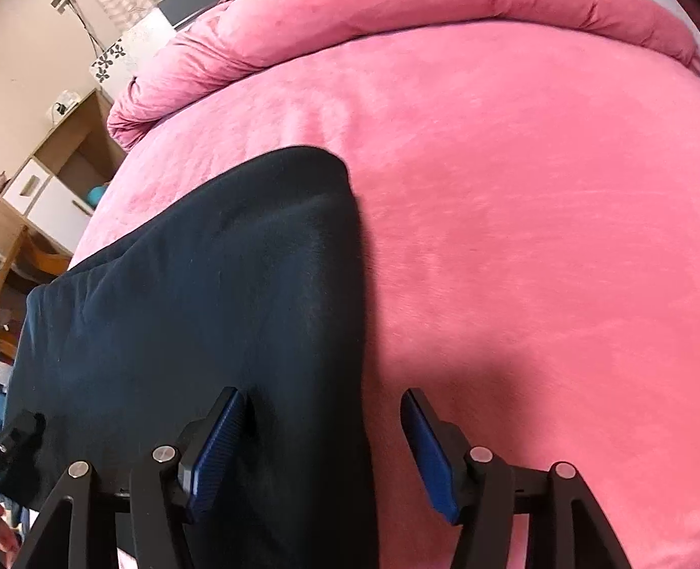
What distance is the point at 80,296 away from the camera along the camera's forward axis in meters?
0.18

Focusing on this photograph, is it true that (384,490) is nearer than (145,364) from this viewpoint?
Yes

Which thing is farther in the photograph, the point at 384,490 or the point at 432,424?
the point at 384,490

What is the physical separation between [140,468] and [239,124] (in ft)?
1.35

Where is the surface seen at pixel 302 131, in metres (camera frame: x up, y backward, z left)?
(0.159, -0.292, 0.045)

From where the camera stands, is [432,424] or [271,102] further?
[271,102]

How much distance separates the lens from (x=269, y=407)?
11.6 centimetres

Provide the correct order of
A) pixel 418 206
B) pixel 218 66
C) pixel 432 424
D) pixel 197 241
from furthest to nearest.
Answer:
pixel 218 66
pixel 418 206
pixel 197 241
pixel 432 424

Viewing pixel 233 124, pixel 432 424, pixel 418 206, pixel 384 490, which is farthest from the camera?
pixel 233 124

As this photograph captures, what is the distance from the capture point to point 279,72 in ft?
1.42

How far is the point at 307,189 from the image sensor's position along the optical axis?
0.18 metres

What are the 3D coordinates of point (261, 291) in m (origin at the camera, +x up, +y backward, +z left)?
(-0.003, -0.145, 0.042)

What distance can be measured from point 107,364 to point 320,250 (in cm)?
15.3

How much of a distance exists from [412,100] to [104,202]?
1.844 ft

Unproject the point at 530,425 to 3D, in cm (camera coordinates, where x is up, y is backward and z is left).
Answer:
(-6.4, -11.8, -8.7)

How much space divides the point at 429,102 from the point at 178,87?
0.53 meters

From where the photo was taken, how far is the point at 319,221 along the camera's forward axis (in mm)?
159

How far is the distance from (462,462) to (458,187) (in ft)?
0.58

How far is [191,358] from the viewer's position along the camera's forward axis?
140 millimetres

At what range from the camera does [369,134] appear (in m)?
0.26

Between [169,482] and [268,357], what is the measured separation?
7.3 cm

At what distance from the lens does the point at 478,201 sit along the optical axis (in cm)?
18.9

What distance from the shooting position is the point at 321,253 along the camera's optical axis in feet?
0.48
